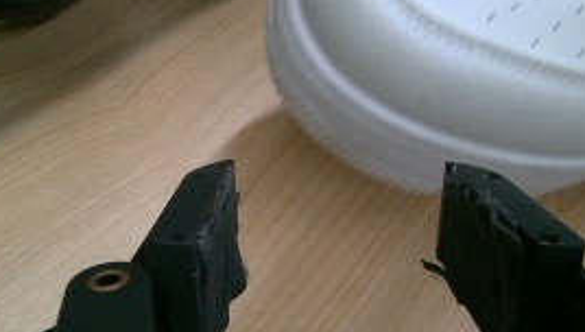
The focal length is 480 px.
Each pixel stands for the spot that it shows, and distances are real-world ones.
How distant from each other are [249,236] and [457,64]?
0.10 m

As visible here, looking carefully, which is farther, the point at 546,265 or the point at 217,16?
the point at 217,16

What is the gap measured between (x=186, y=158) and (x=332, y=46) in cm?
8.0

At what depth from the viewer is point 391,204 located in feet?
0.69

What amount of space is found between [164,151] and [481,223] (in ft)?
0.45

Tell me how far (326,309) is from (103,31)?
15.1 centimetres

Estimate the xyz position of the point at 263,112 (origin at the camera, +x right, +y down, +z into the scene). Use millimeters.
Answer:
(-13, -24, 214)

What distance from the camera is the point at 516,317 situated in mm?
74

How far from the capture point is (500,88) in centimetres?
14.1

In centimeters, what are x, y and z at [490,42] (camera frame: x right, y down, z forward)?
(5.7, -3.6, 13.9)

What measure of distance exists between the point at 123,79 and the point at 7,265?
0.09m

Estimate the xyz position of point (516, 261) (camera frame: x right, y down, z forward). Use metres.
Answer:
(0.036, 0.015, 0.075)

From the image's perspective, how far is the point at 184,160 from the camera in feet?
0.63

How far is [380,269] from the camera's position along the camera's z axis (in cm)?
19.5

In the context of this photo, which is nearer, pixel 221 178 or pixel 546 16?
pixel 221 178

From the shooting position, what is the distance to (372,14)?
0.456ft

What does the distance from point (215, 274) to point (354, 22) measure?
3.53 inches

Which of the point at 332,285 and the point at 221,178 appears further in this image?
the point at 332,285

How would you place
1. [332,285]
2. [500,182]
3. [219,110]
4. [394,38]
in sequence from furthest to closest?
[219,110] → [332,285] → [394,38] → [500,182]

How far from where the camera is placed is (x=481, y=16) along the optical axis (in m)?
0.14

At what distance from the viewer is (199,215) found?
0.08 meters

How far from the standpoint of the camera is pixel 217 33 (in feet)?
0.74

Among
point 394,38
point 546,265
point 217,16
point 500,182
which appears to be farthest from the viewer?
point 217,16
